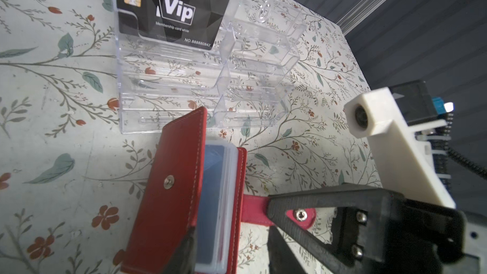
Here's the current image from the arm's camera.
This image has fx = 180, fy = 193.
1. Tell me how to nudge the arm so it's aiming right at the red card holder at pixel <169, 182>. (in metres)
left: 0.04 metres and up: 0.00 metres
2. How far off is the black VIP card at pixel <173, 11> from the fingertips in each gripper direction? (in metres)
left: 0.05 metres, up: 0.11 metres and forward: 0.11 metres
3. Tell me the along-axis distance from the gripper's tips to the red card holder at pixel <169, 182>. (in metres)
~0.04 metres
